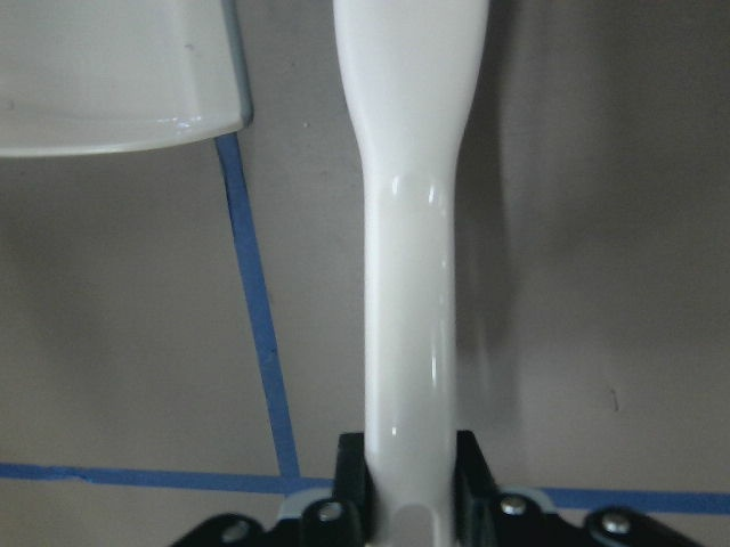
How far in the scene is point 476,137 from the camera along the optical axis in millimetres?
182

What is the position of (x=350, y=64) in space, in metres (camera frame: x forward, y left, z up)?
(0.132, 0.005, 0.052)

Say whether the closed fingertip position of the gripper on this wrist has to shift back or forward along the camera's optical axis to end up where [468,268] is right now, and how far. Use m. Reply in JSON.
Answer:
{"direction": "forward", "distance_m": 0.036}

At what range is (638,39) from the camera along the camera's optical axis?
0.537 feet

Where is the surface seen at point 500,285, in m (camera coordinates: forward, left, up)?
(0.195, -0.047, -0.006)

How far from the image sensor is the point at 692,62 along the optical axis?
0.532 feet

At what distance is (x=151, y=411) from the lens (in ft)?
0.81

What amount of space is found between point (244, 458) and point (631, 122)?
0.21 m

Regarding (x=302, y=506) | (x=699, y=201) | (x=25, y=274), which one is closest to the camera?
(x=302, y=506)

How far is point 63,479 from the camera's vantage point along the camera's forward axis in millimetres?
272

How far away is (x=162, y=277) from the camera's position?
225 millimetres

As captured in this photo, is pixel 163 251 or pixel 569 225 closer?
pixel 569 225

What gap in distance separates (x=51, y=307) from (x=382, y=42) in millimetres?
203

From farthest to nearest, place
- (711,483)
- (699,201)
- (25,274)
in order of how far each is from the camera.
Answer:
(25,274) > (711,483) > (699,201)

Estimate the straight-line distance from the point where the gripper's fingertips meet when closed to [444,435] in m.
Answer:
0.04

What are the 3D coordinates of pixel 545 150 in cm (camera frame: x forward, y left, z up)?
(17.8, -5.9, 4.0)

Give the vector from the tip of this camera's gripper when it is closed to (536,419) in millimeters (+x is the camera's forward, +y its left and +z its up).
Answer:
(46, -54, 1)

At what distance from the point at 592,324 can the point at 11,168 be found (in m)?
0.25

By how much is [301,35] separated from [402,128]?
0.267 ft

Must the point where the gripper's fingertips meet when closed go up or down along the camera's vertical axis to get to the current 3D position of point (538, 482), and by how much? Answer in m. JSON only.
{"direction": "down", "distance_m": 0.026}

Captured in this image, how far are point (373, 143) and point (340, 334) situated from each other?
0.10 metres

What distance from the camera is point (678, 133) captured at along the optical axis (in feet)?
0.55

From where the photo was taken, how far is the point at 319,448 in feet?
0.76

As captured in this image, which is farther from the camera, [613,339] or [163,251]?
[163,251]

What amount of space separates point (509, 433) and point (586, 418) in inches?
1.18

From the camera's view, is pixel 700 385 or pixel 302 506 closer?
pixel 302 506

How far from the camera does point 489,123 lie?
7.08 inches
